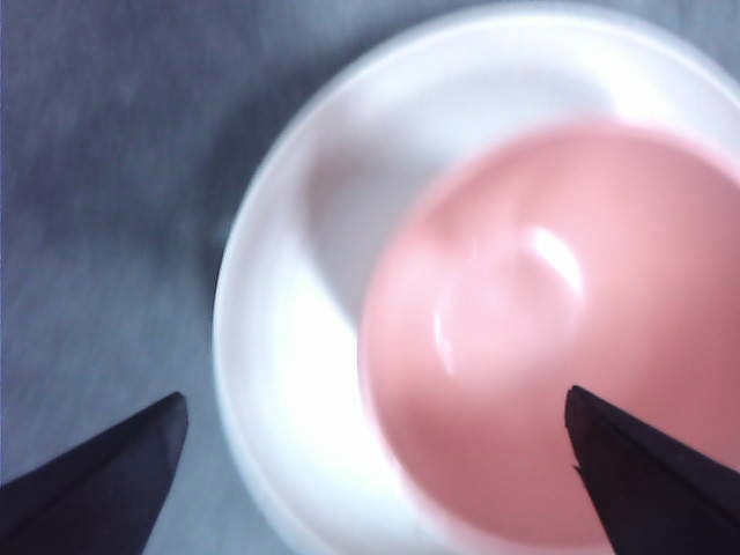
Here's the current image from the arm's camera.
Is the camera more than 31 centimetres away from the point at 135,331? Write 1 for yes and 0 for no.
0
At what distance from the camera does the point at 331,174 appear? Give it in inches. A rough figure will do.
around 6 inches
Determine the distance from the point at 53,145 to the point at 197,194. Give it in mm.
around 45 millimetres
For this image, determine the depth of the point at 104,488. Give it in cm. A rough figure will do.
around 9 centimetres
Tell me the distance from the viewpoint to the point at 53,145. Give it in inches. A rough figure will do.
around 6 inches
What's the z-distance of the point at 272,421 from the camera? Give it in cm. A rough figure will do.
around 17 centimetres
